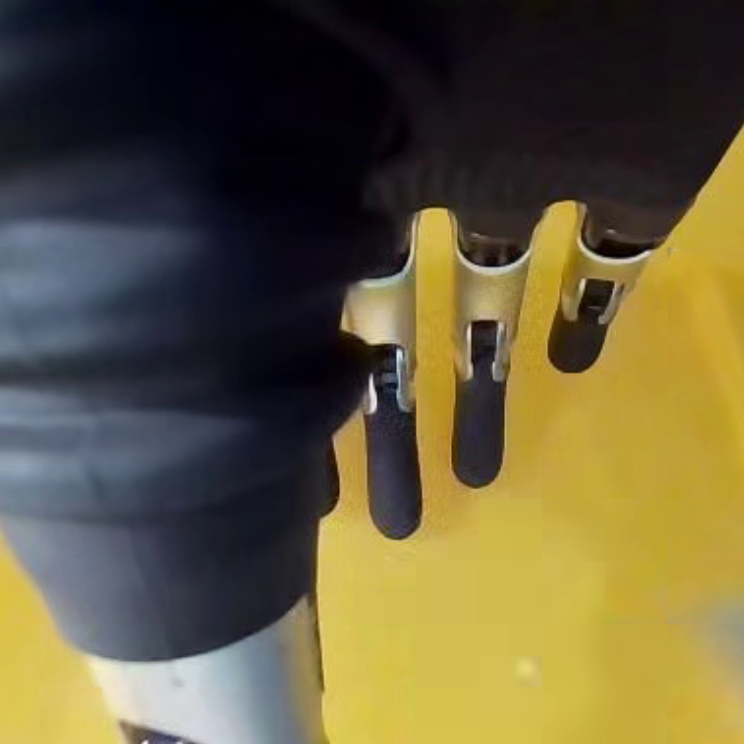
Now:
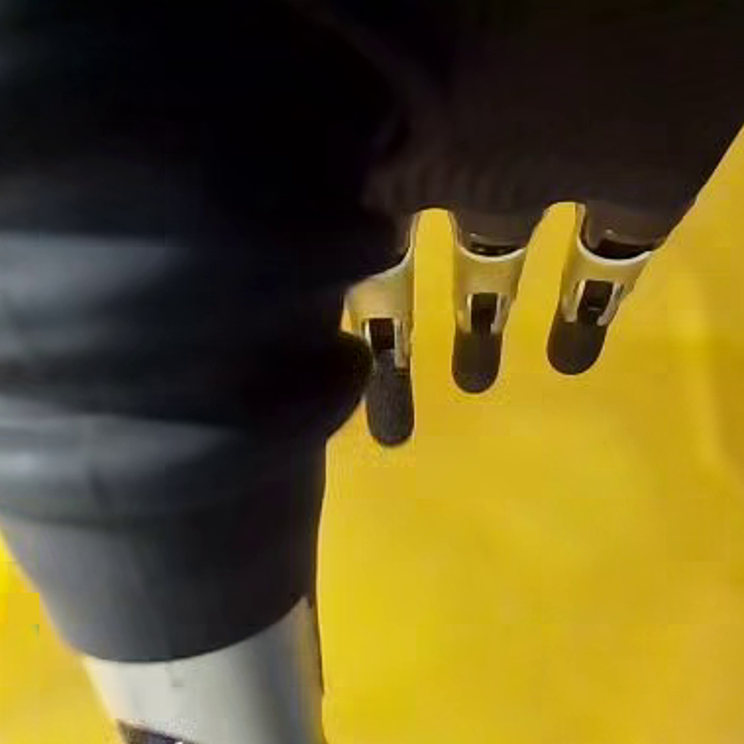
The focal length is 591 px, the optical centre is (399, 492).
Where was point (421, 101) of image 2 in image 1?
on the gripper
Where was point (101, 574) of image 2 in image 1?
on the gripper
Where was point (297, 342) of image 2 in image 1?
on the gripper
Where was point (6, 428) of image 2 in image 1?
on the gripper
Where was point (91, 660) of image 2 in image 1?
on the gripper
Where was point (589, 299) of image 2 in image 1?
on the gripper
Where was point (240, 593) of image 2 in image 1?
on the gripper
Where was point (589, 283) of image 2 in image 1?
on the gripper
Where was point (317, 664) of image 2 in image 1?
on the gripper
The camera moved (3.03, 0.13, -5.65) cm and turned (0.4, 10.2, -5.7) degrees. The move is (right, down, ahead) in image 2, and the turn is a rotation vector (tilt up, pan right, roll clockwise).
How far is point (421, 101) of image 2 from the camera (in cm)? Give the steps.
In image 1: it moves with the camera, so can't triangulate
Depth ≈ 5.4 cm
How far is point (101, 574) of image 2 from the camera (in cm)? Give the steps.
In image 1: it moves with the camera, so can't triangulate
Depth ≈ 5.2 cm
